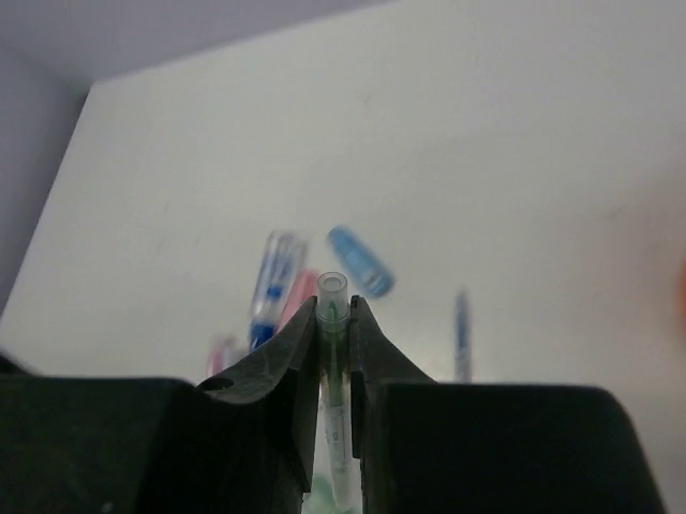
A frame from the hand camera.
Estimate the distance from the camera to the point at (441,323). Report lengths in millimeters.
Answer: Approx. 361 millimeters.
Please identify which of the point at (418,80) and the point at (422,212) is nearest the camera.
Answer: The point at (422,212).
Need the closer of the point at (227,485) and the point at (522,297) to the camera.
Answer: The point at (227,485).
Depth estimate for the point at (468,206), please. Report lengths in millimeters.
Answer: Approx. 391 millimeters.
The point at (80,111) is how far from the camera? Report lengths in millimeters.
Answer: Approx. 791 millimeters.
